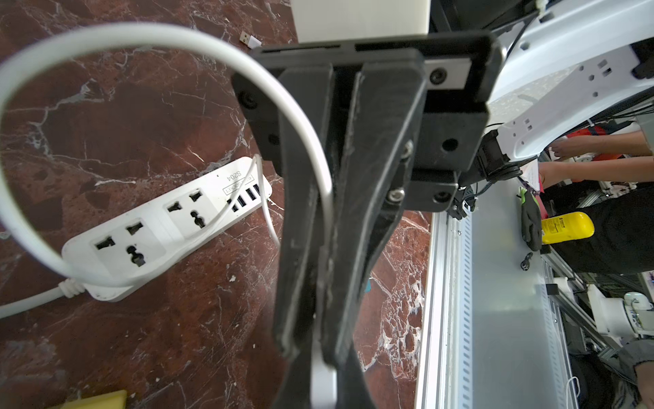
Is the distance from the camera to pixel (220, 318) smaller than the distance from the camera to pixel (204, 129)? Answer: yes
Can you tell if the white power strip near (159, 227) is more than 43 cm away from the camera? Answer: no
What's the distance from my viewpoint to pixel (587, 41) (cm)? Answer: 16.9 cm
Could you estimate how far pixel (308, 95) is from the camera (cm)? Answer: 7.4 cm
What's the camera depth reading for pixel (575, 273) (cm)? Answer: 76.7 cm
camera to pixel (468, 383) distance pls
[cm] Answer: 37.0 cm
